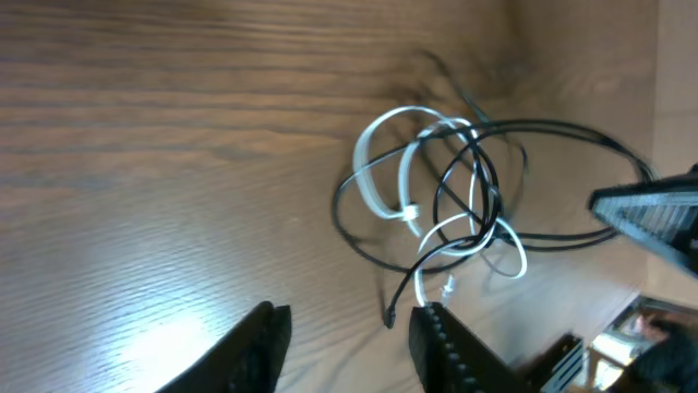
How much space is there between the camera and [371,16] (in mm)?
301

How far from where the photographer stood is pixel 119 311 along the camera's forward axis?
0.220 metres

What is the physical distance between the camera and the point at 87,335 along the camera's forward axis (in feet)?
0.694

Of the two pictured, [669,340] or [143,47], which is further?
[669,340]

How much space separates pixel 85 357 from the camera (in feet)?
0.697

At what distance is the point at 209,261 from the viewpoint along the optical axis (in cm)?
24.8

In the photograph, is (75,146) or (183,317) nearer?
(75,146)

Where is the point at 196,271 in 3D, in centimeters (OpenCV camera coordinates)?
(-10.7, 5.1, 24.4)

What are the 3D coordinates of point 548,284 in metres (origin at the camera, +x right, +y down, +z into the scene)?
(0.298, 0.132, 0.534)

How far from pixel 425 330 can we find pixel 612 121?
69.0 centimetres

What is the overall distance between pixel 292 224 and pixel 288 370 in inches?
4.87

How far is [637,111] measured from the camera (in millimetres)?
661

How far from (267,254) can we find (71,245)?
4.76 inches

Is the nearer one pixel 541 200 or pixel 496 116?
pixel 496 116

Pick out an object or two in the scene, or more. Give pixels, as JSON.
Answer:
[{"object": "cables", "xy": [437, 202]}]

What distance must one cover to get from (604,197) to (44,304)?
377 mm

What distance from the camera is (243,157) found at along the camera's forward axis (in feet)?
0.830

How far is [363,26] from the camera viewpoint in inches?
11.73
